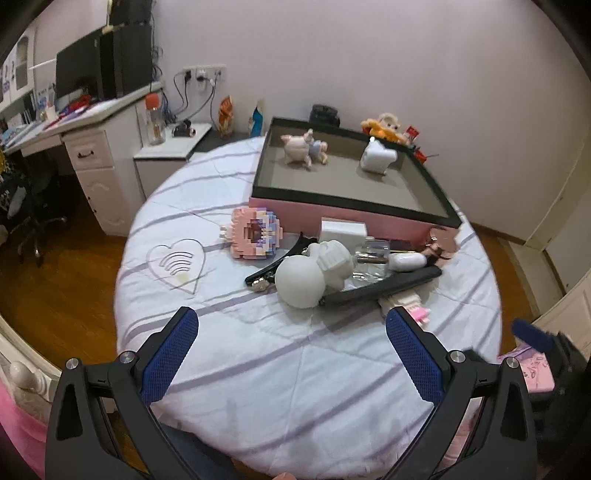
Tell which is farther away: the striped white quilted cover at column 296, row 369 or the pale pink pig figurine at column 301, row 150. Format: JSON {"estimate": "pale pink pig figurine"}
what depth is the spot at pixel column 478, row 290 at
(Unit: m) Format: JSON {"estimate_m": 0.24}
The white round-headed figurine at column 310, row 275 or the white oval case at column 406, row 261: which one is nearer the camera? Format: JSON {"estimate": "white round-headed figurine"}
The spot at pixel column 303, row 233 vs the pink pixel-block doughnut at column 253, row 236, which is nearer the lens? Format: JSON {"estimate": "pink pixel-block doughnut at column 253, row 236"}
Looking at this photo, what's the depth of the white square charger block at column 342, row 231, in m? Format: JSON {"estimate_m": 0.23}
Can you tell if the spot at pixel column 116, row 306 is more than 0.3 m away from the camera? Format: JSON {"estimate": false}
